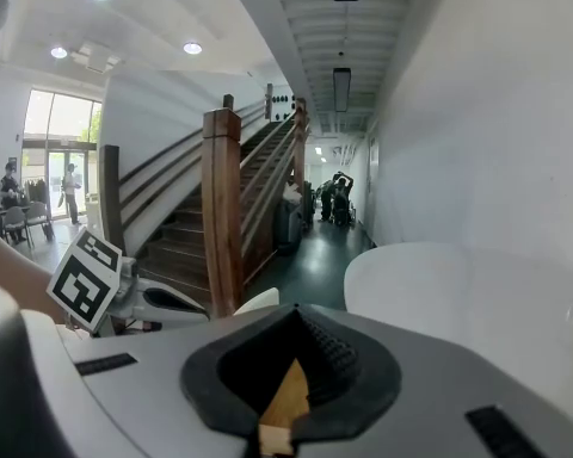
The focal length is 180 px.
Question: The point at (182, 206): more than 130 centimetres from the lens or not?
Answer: yes

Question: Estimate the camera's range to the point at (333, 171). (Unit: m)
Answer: 4.86 metres

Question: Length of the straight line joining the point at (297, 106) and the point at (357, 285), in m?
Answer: 3.16 metres

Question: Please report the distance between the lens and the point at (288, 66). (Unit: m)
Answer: 1.76 metres

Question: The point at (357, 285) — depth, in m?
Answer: 0.27 metres

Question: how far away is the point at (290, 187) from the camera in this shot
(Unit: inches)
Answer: 99 inches

